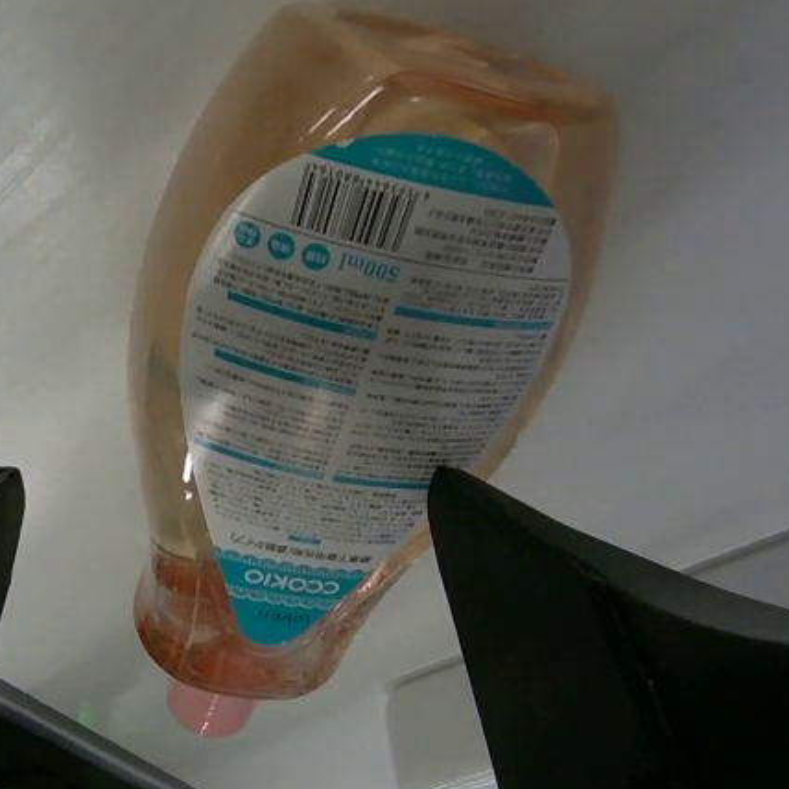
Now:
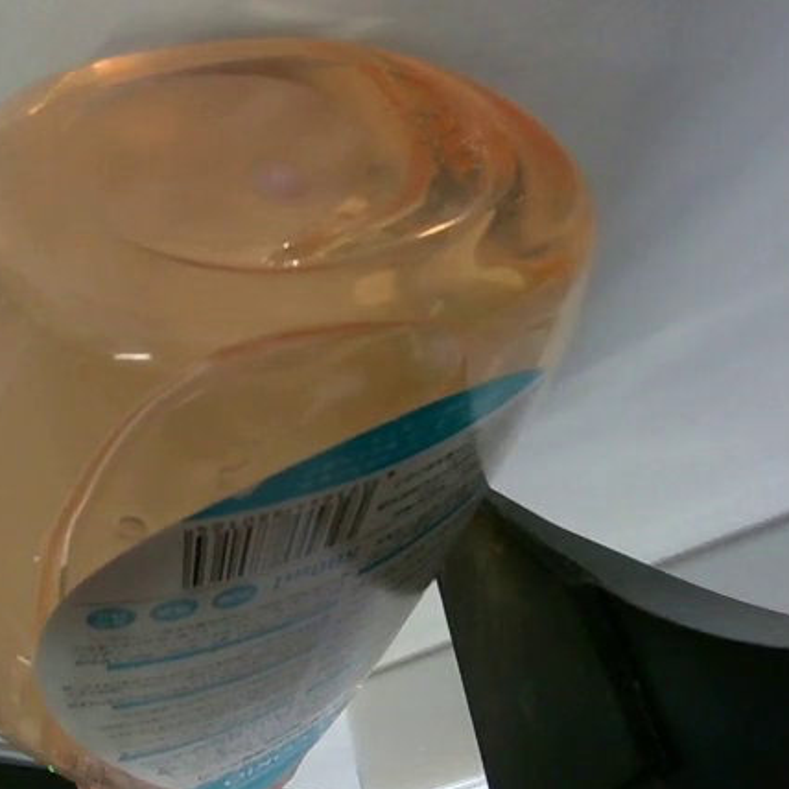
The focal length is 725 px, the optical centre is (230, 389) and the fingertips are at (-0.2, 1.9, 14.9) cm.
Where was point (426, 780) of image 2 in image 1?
[450, 772]
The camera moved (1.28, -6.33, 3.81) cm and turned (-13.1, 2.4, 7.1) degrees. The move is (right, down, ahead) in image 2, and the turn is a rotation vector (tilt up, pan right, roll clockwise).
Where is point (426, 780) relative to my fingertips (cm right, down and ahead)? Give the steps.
Match in image 1: (450, 772)
Lens distortion: small
With the camera's turn undone = (450, 772) rotated by (13.1, -2.4, -7.1) degrees = (432, 552)
Shift in y = 552 - 780 = -228 px
Pixels from centre = 552 - 389 = 163 px
Depth = (focal length * move down - pixels from centre * move ahead) / shift = (725 * (-6.33) - 163 * 3.81) / (-228) = (-4589.25 - 621.03) / (-228) = -5210.28 / (-228) = 22.9 cm
Right of the camera ≈ 6.3 cm
Down from the camera ≈ 12.5 cm
From the fingertips = (right, down, depth) - fingertips = (6.3, 12.5, 22.9) - (-0.2, 1.9, 14.9) = (6.5, 10.6, 8.0) cm
Between the fingers? no
